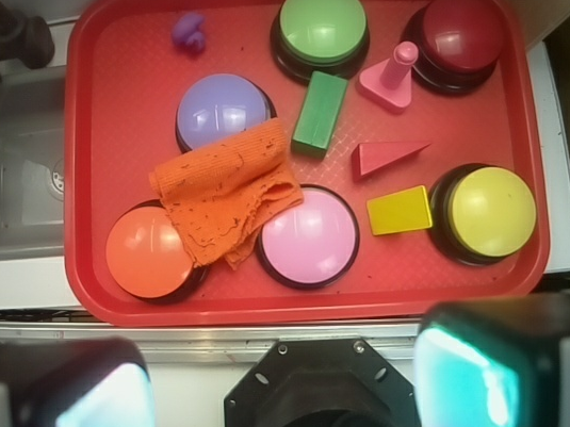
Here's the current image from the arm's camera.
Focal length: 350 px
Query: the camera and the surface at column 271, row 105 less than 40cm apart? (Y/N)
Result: Y
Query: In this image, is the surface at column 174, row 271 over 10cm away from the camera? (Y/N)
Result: Y
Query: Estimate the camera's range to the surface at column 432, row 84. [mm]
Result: 305mm
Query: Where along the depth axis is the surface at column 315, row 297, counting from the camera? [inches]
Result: 11.2in
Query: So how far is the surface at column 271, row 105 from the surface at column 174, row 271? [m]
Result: 0.155m
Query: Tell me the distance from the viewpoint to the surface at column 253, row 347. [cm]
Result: 28.0cm
